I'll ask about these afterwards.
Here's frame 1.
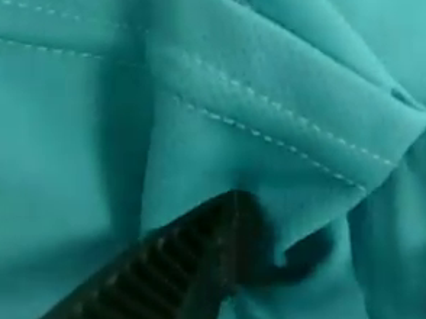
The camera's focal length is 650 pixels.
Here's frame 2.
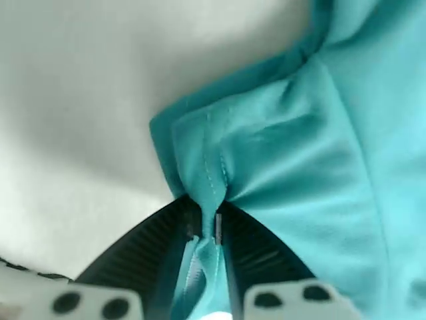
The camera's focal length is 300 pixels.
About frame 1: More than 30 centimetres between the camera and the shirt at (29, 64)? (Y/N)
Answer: N
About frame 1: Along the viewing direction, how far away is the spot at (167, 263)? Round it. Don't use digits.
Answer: Eleven centimetres
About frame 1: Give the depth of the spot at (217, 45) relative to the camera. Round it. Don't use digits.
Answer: Twelve centimetres
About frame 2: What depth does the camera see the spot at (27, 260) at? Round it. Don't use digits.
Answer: Fourteen centimetres
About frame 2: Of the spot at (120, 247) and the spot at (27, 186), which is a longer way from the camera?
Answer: The spot at (27, 186)
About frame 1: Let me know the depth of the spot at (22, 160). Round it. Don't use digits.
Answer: Thirteen centimetres
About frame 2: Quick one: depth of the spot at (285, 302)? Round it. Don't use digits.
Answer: Seven centimetres
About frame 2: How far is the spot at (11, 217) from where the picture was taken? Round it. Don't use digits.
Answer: Thirteen centimetres
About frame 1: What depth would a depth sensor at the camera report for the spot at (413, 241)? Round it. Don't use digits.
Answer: Twelve centimetres
